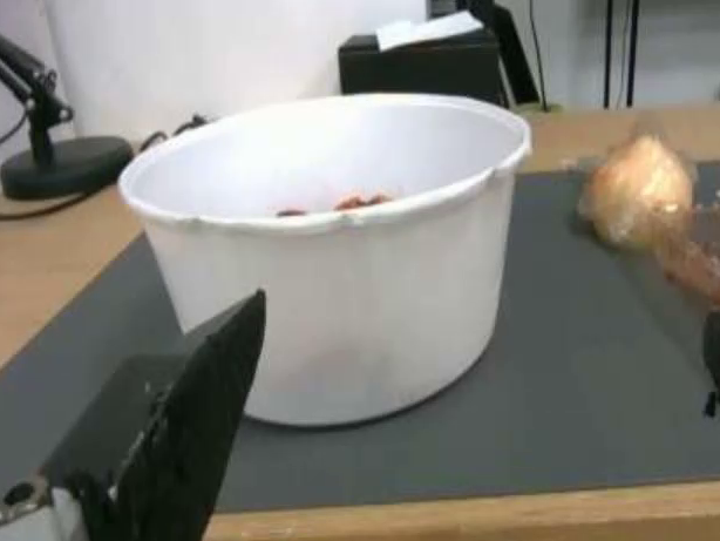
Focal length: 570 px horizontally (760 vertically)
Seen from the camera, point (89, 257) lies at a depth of 0.525 m.
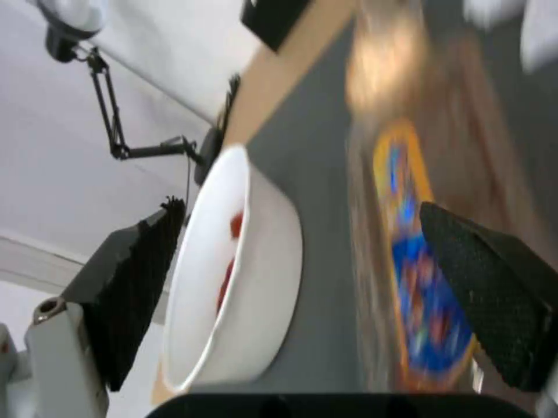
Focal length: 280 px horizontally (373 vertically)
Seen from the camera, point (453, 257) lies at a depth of 0.100 m.
